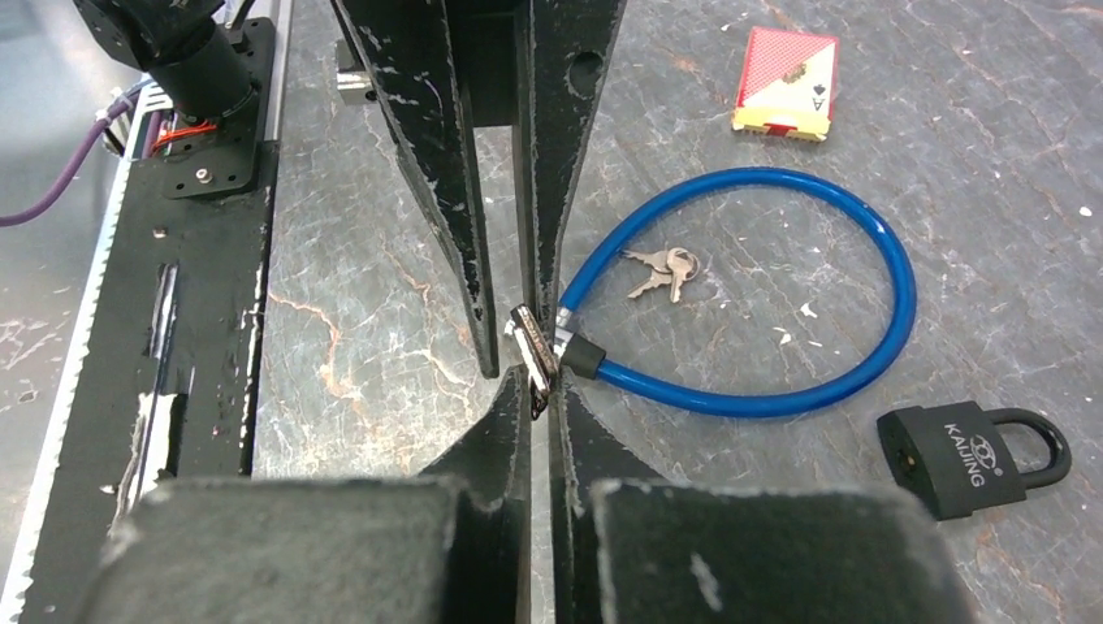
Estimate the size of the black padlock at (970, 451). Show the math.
True span ≈ 8.9 cm
Edges: (894, 474), (1055, 427)
Span in the image = √((1055 - 894)² + (474 - 427)²) = 168 px
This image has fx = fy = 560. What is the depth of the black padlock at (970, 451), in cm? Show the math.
Distance from the camera = focal length × true span / span in the image = 560 × 8.9 / 168 = 29.7 cm
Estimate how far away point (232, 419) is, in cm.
34.7
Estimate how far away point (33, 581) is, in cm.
30.9
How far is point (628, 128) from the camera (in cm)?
42.8
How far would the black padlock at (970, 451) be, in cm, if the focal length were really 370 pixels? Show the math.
Distance from the camera = focal length × true span / span in the image = 370 × 8.9 / 168 = 19.6 cm
